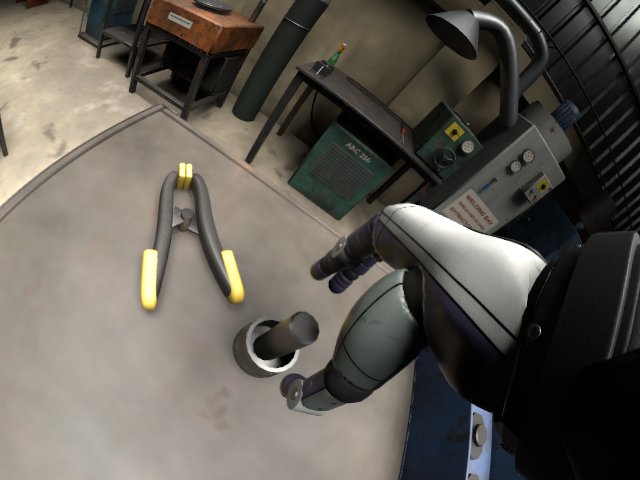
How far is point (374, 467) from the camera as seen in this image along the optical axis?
0.691 feet

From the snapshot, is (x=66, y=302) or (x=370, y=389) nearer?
(x=370, y=389)

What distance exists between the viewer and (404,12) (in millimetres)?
1449

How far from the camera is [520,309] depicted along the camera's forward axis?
1.79 inches

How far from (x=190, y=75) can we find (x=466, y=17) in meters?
1.960

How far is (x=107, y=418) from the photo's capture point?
0.395 feet

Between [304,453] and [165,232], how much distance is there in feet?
0.774

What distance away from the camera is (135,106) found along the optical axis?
1.480 meters

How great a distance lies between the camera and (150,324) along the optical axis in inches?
7.18

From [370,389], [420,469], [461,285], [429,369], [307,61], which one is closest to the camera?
[461,285]

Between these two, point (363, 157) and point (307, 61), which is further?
point (307, 61)

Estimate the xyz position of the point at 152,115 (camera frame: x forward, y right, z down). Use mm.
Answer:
(295, -234, -174)

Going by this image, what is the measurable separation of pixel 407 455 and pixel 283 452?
0.512ft

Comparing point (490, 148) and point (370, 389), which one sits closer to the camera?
point (370, 389)

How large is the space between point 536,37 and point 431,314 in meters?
2.200

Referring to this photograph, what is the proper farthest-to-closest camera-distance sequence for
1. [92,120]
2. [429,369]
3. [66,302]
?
[92,120]
[429,369]
[66,302]

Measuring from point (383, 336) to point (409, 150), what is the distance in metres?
1.639

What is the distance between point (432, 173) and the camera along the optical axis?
1.547 meters

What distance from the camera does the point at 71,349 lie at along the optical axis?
129 mm

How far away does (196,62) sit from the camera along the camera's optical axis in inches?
61.63

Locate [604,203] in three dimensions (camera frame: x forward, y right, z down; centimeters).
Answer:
(139.2, 252.5, -32.4)

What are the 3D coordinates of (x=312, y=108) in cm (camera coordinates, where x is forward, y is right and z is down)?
(205.1, -6.3, -109.6)

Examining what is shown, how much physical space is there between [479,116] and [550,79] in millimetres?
755
